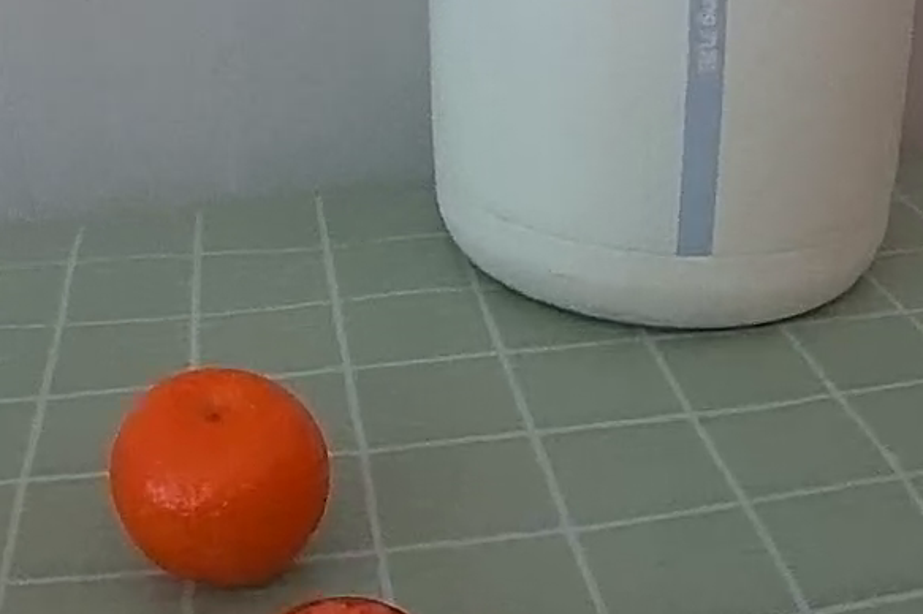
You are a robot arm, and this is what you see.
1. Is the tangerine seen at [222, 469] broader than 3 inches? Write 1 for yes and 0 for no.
0
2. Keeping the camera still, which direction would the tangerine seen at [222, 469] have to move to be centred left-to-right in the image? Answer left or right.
right
